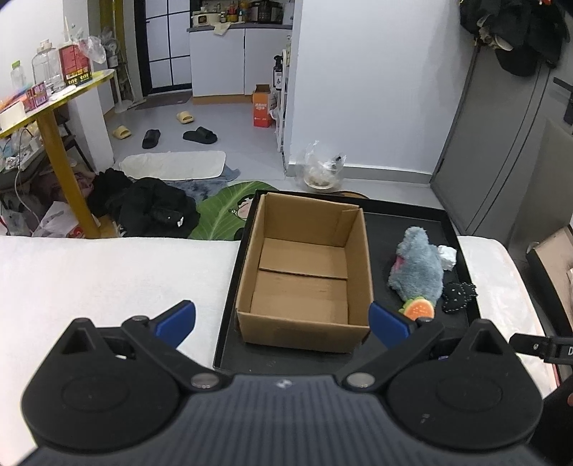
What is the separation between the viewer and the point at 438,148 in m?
1.29

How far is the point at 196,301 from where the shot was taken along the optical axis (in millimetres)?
376

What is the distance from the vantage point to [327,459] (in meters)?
0.04

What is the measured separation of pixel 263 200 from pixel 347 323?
0.21 meters

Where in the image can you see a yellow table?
(54, 100)

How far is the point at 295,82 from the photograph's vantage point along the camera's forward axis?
103.4 cm

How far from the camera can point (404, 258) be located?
1.244ft

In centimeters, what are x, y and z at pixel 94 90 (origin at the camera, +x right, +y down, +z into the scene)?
(-106.4, -83.1, 103.7)

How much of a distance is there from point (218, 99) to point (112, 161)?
1167mm

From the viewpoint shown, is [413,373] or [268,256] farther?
[268,256]

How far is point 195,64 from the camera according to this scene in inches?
73.19

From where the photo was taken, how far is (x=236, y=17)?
1.76 metres

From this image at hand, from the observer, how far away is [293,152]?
4.250 feet

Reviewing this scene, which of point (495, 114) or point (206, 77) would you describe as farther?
point (206, 77)

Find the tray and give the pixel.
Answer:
[229,304]

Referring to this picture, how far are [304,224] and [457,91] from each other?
4.293 feet

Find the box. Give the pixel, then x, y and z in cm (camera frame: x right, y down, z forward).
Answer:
(304,272), at (3.4, 5.3, 40.8)

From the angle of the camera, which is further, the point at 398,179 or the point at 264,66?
the point at 264,66

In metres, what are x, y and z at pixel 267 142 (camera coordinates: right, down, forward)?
(-0.099, -0.618, 1.638)

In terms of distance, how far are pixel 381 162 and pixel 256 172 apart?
69.4 centimetres
